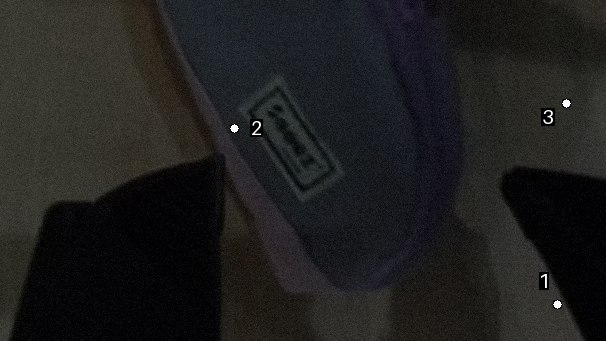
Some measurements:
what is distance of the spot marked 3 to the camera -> 31.7 cm
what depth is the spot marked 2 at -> 23.2 cm
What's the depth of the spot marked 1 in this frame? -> 29.4 cm
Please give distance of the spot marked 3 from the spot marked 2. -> 17.0 cm
